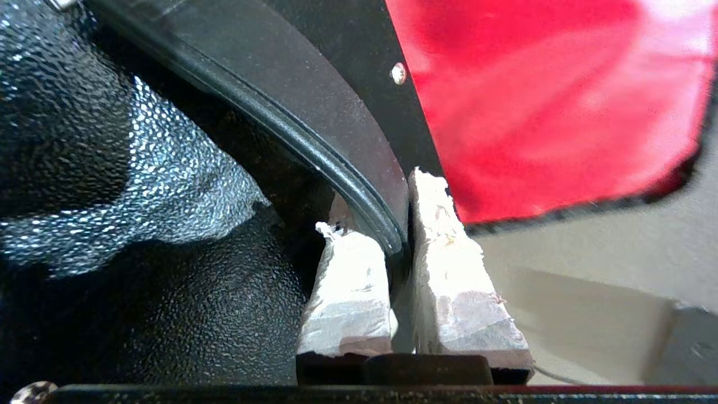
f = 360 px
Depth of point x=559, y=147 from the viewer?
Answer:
0.230 metres
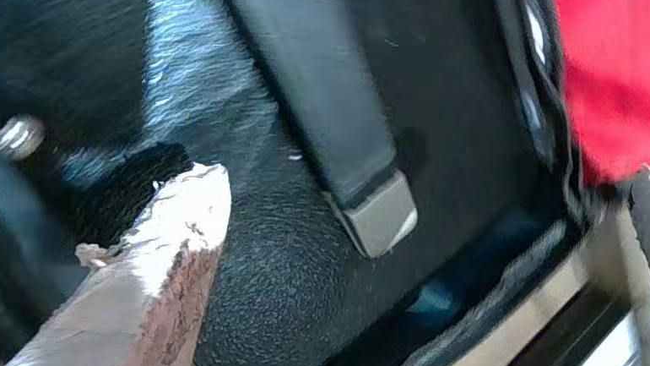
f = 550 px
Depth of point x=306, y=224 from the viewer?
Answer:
0.193 metres
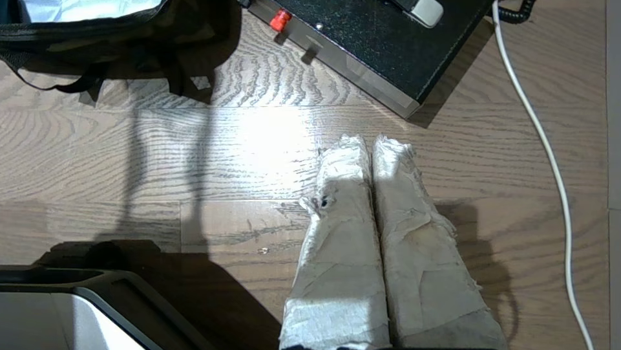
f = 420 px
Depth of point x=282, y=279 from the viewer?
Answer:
0.593 metres
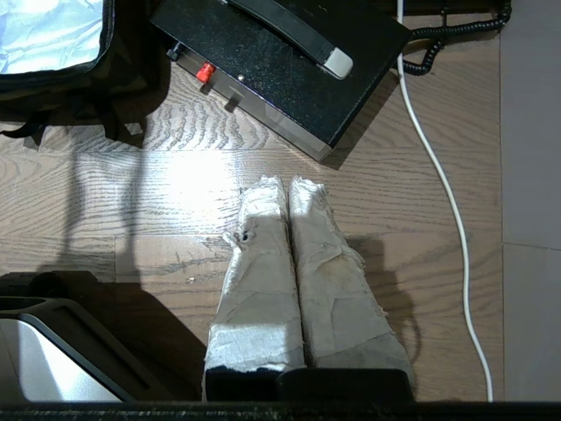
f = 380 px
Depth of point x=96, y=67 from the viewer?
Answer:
0.419 metres
